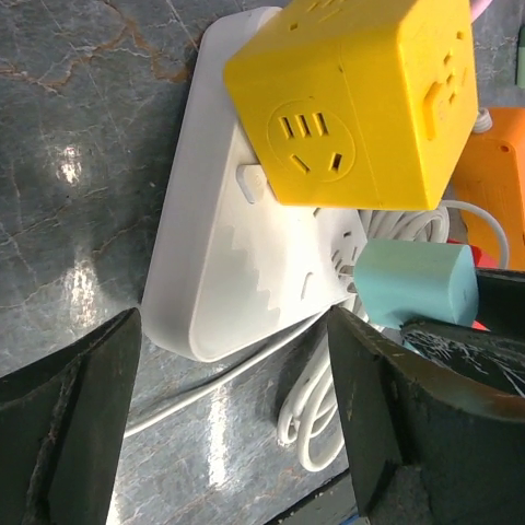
If a photographer sorted just the teal plug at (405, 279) and the orange block at (498, 170) into near and far layers, would the teal plug go in the foreground or the background?
(1) the foreground
(2) the background
1
To push the teal plug away from the orange block at (498, 170), should I put my hand on the left or right side of the teal plug, as seen from the camera?
(1) left
(2) right
2
A horizontal scan of the image sees the teal plug before the orange block at (498, 170). At which edge, right or left, does the scan finish?
(1) left
(2) right
2
To drag a selection box from the center of the orange block at (498, 170) to the center of the white power strip in top-origin pixel coordinates, would the y displacement be negative or positive?
(1) positive
(2) negative
1
If both were identical tools, which would look larger to this wrist camera, the white power strip or the orange block at (498, 170)?
(1) the white power strip
(2) the orange block
1
